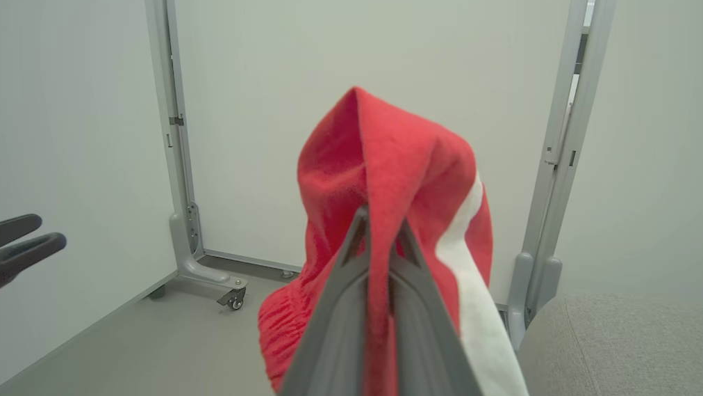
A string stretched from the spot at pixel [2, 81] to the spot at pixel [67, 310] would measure 45 centimeters.
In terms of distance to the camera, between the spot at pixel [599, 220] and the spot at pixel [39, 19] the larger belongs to the spot at pixel [599, 220].
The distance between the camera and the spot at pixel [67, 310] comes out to 71 centimeters.
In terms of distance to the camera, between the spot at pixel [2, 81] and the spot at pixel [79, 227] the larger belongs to the spot at pixel [79, 227].
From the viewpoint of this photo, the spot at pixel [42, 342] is 67 centimeters away.
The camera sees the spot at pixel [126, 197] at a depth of 81 centimeters.
